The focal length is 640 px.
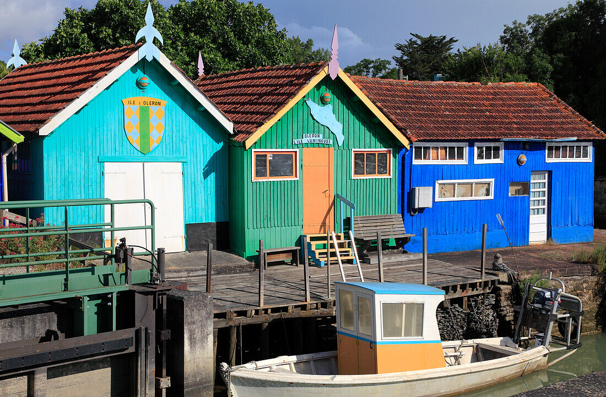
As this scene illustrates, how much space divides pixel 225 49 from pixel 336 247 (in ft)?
72.8

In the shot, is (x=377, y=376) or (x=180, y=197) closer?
(x=377, y=376)

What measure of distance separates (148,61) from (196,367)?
27.0 ft

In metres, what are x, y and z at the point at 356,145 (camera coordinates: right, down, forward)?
(1.48, -1.48, 17.78)

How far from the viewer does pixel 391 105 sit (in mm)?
20031

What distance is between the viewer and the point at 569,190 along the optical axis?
70.1ft

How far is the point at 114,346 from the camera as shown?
953cm

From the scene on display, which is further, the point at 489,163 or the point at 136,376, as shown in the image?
the point at 489,163

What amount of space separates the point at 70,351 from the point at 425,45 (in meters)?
50.8

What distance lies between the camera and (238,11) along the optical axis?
33.2m

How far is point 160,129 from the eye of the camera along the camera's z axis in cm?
1578

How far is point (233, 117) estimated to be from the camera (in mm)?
17906

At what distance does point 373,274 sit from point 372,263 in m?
1.58

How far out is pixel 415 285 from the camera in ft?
40.6

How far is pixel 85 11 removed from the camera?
31125 millimetres

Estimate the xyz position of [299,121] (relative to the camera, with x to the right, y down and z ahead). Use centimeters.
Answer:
(-8, -207, 1703)

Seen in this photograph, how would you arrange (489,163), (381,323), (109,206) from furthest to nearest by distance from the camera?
(489,163)
(109,206)
(381,323)

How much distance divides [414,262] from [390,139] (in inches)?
140

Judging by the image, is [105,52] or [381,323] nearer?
[381,323]

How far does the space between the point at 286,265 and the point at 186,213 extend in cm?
299

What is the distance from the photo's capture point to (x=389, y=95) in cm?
2062

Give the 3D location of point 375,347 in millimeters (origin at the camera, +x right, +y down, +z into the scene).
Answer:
(1308, 2671, 11414)

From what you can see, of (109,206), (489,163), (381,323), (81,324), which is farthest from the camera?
(489,163)
